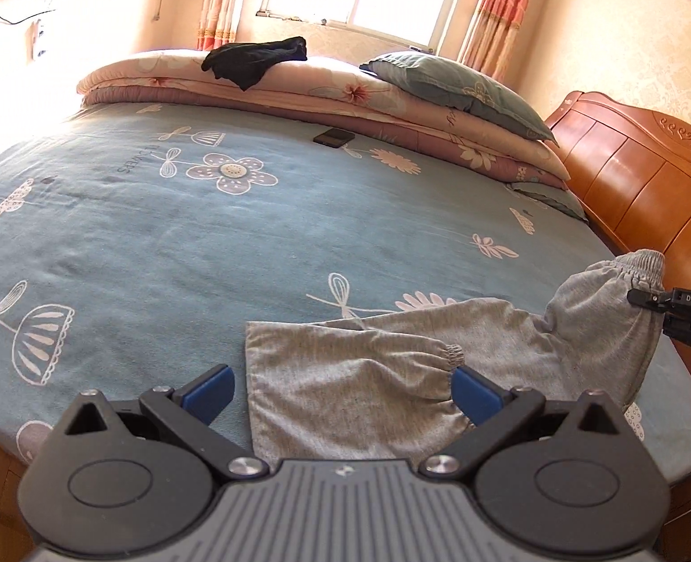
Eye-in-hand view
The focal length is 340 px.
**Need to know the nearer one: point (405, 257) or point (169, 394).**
point (169, 394)

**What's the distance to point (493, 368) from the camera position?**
37.1 cm

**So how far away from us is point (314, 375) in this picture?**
30.1 cm

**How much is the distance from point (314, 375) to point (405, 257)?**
28.3 cm

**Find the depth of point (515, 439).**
7.1 cm

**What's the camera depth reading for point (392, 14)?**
192.5 cm

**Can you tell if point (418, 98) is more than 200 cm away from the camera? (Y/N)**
N

